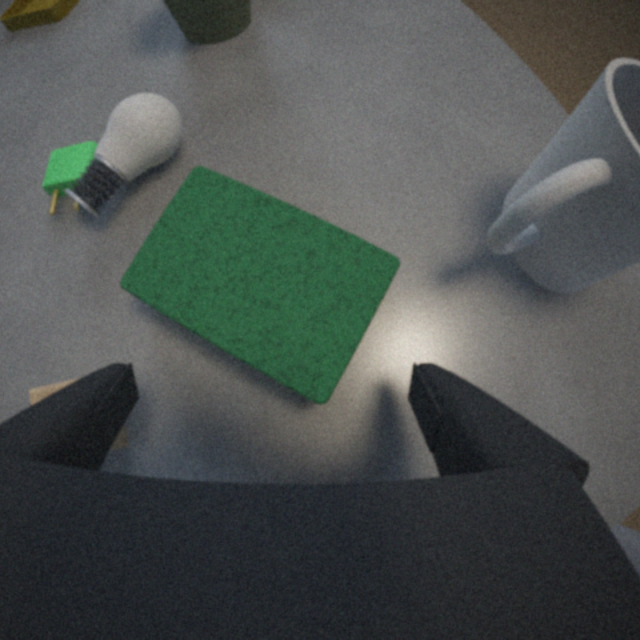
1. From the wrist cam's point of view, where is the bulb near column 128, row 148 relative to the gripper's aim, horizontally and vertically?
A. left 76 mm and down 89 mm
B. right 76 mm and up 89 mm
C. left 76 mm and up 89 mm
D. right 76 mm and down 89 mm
C
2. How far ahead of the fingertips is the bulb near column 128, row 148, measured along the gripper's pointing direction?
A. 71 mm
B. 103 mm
A
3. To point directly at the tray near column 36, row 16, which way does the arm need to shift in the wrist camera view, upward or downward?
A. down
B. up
B
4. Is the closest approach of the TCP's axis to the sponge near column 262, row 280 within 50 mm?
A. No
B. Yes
B
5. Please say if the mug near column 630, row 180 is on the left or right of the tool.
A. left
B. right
B
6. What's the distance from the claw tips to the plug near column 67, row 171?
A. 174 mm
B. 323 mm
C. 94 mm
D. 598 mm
A
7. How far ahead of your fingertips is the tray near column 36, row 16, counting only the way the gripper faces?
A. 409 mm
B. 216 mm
B
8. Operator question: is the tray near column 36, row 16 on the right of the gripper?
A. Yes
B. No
B
